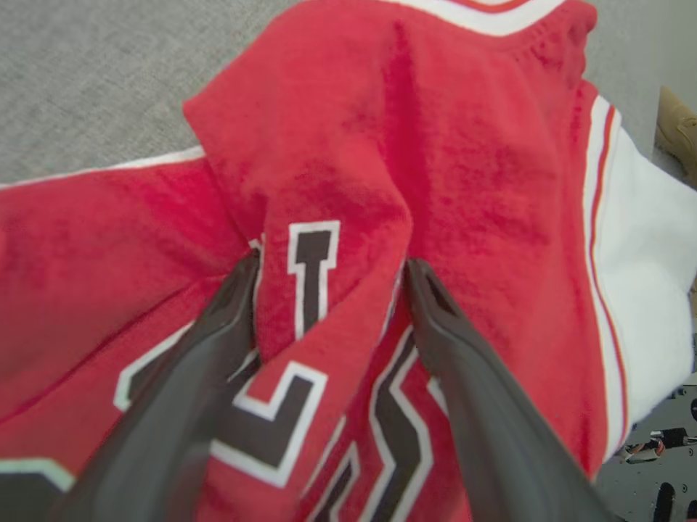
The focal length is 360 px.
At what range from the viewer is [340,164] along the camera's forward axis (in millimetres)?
84

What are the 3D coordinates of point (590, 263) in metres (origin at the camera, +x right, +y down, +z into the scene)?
(0.090, 0.001, 0.135)

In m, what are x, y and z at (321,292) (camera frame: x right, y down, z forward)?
(-0.006, 0.007, 0.085)

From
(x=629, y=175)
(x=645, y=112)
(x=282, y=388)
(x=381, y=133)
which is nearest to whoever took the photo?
(x=282, y=388)

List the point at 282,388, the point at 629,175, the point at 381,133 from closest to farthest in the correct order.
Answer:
the point at 282,388 < the point at 381,133 < the point at 629,175

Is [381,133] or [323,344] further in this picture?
[381,133]

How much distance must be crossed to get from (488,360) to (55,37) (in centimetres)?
15.6

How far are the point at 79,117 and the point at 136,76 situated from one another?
0.87 inches

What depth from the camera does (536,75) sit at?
0.419 feet

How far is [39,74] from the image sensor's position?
0.316ft

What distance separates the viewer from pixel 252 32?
0.119 meters

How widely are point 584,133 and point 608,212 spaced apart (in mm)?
37

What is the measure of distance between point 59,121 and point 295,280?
87mm

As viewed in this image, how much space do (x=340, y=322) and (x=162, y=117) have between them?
86 mm

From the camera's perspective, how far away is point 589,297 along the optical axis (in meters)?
0.129

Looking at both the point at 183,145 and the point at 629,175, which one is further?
the point at 629,175

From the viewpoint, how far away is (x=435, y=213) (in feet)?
0.340

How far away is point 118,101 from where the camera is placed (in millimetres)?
101

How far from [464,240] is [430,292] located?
0.089ft

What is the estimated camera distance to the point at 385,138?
98 mm

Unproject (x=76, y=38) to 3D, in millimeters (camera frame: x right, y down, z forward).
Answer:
(-88, -73, 103)

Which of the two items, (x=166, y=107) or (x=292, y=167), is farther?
(x=166, y=107)

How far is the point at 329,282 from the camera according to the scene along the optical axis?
8.6cm
